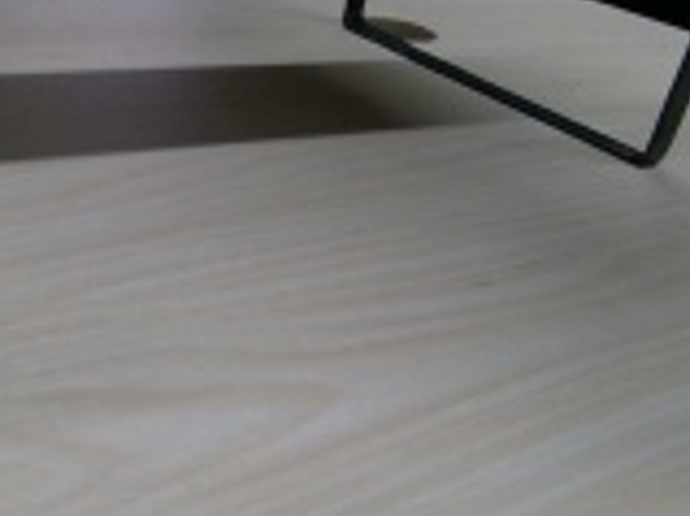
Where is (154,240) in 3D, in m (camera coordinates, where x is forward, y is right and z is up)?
(0.325, -0.067, 0.006)

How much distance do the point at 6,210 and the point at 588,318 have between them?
0.205m

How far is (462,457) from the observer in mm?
249

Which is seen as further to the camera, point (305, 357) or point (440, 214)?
point (440, 214)

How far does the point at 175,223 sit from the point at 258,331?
0.249ft

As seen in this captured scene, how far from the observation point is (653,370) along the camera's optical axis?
312 millimetres

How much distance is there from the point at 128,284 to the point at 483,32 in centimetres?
50.3

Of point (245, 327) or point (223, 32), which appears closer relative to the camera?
point (245, 327)

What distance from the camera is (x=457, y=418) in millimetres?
265

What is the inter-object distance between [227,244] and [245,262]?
0.042ft

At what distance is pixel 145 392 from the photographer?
24.4 centimetres

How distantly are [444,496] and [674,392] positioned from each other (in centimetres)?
10.5

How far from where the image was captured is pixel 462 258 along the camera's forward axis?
361 mm

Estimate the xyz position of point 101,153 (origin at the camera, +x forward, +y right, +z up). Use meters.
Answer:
(0.387, -0.102, 0.044)

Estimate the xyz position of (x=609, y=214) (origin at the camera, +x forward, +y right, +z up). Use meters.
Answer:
(0.434, 0.112, 0.018)

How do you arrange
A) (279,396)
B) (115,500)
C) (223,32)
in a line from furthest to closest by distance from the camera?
1. (223,32)
2. (279,396)
3. (115,500)

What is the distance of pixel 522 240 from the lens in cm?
38.9

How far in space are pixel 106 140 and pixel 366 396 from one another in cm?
19.6

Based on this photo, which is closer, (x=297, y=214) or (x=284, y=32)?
(x=297, y=214)

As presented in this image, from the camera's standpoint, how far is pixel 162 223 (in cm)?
33.9

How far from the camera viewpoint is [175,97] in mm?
471

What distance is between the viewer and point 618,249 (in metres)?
0.398

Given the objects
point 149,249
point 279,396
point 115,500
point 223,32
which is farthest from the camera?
point 223,32
